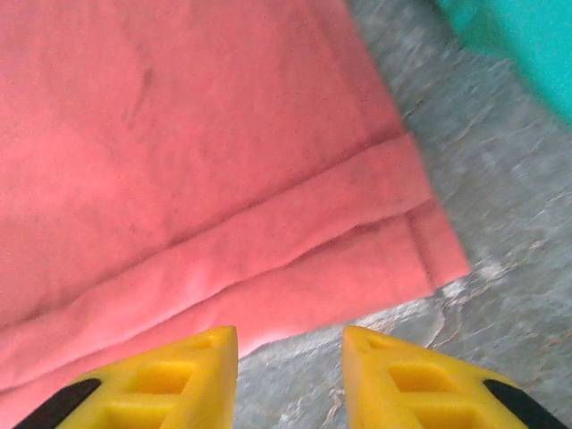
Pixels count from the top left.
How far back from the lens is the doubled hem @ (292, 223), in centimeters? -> 17.9 cm.
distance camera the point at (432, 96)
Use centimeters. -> 16.0 cm.
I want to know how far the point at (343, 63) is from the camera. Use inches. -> 6.4 in.
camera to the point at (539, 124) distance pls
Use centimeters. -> 15.6 cm.
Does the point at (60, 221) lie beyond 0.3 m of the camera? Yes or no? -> No.
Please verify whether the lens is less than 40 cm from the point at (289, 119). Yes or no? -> Yes.
